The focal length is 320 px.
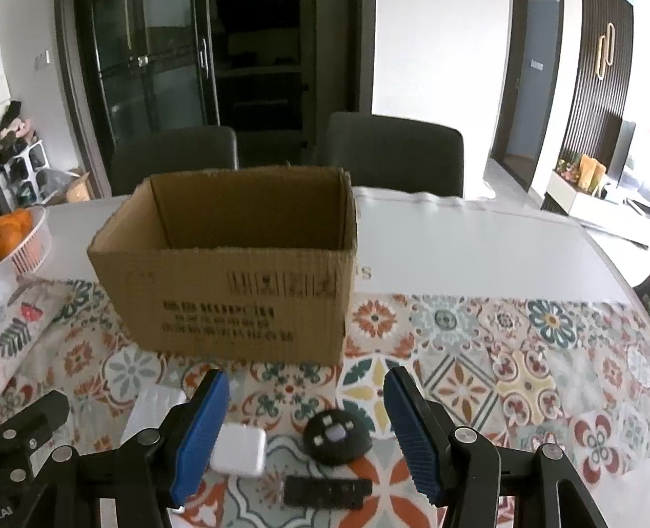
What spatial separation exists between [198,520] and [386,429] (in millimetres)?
192

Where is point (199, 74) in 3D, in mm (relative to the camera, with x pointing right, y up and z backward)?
(-574, 920, -1223)

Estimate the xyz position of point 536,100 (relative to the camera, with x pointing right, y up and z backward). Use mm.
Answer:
(2109, 1671, -2310)

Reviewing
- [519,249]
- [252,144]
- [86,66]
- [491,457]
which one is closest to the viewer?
[491,457]

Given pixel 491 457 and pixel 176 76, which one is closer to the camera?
pixel 491 457

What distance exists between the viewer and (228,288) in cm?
23.7

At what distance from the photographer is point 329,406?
0.923ft

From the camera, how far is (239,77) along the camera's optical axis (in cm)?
259.7

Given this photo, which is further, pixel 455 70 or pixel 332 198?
pixel 455 70

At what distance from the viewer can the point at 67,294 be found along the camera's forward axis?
353 millimetres

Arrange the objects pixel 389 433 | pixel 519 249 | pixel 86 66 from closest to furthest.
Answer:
1. pixel 389 433
2. pixel 519 249
3. pixel 86 66

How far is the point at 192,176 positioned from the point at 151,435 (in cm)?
31.5

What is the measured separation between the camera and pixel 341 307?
0.248m

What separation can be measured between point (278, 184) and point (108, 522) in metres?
0.390

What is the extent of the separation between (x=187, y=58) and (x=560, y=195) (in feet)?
8.810

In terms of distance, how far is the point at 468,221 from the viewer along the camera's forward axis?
558mm

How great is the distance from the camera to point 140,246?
1.027ft

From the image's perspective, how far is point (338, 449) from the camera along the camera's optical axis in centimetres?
22.5

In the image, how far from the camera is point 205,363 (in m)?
0.311

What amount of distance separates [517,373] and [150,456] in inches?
14.82

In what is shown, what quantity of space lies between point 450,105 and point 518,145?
227.6 centimetres

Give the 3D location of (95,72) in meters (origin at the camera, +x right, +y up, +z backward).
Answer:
(-1.191, 1.080, -1.126)

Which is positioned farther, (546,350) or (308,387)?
(546,350)
